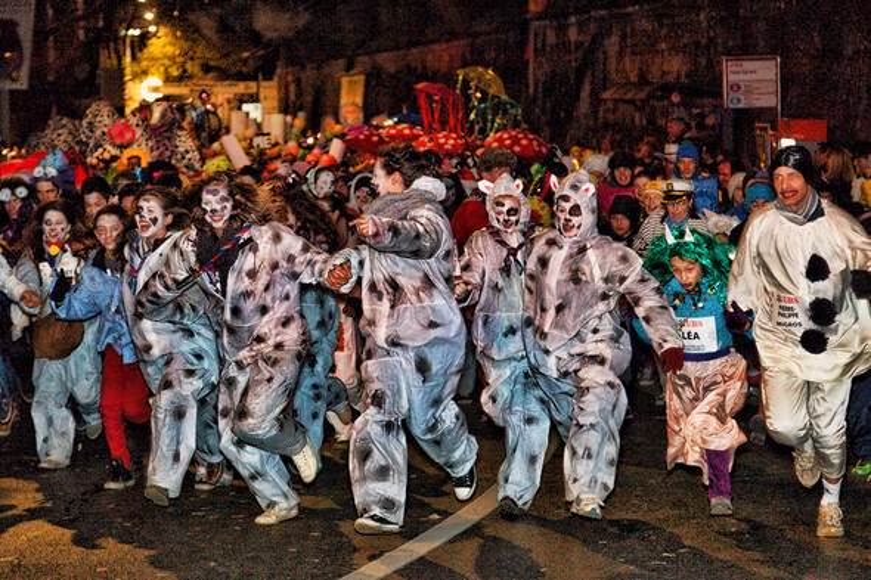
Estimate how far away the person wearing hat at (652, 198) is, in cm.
1172.7
